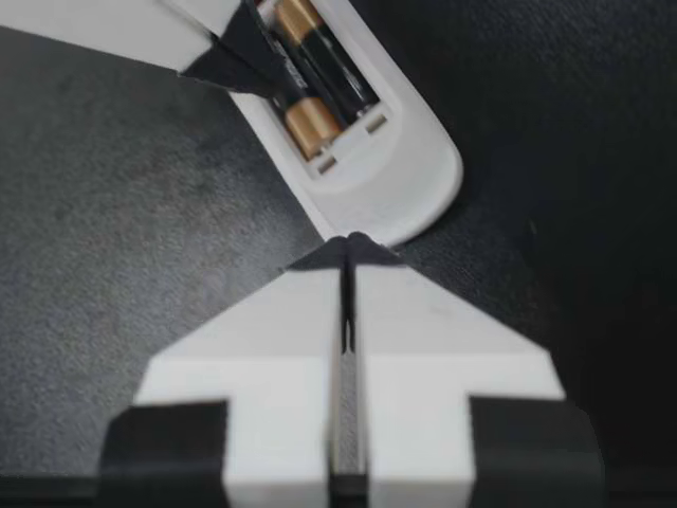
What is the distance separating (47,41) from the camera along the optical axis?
0.953ft

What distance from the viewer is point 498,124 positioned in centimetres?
21.2

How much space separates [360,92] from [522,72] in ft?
0.167

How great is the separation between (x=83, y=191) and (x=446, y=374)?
0.812 ft

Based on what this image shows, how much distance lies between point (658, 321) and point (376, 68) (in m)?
0.110

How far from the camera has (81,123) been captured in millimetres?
282

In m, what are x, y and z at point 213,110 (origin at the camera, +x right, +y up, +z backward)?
(-0.046, 0.058, -0.256)

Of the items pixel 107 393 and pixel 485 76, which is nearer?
pixel 485 76

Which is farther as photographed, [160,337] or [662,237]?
[160,337]

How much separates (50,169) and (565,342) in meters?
0.219

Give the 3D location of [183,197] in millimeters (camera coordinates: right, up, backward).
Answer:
(-59, 26, -260)

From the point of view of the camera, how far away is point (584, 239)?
0.201m

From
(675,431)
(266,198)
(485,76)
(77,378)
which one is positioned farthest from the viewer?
(77,378)

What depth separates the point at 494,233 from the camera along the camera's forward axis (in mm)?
212

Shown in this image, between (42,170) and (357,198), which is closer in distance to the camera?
(357,198)

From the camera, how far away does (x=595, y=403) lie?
0.653 ft

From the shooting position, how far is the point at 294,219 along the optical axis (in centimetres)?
24.1

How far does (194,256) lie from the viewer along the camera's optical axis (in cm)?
25.8

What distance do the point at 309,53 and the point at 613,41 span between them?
92 millimetres

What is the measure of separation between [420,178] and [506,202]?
29 millimetres

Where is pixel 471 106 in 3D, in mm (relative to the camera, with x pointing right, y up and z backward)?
(43, 50, -216)

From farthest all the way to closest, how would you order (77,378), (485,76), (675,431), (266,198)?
(77,378) > (266,198) > (485,76) > (675,431)

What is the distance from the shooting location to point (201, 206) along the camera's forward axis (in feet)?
0.843
